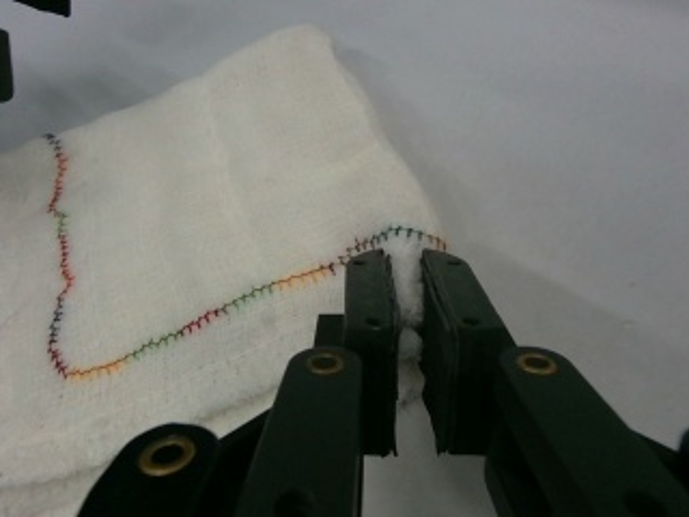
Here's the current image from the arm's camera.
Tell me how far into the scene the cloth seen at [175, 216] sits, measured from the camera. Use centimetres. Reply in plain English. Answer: Maybe 14.0 cm.
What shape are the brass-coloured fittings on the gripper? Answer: They are round, like rings.
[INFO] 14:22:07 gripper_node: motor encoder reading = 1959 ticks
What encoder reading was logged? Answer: The logged encoder reading was 1959 ticks.
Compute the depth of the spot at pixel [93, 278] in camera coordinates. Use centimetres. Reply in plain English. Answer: 13.8 cm from the camera.
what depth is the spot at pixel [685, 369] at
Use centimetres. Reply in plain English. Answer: Somewhere near 9.4 cm.
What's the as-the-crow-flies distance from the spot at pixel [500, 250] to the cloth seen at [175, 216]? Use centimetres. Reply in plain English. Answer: Looks like 9.3 cm.
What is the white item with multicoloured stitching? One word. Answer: Cloth
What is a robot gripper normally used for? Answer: It is used for grasping and holding objects.
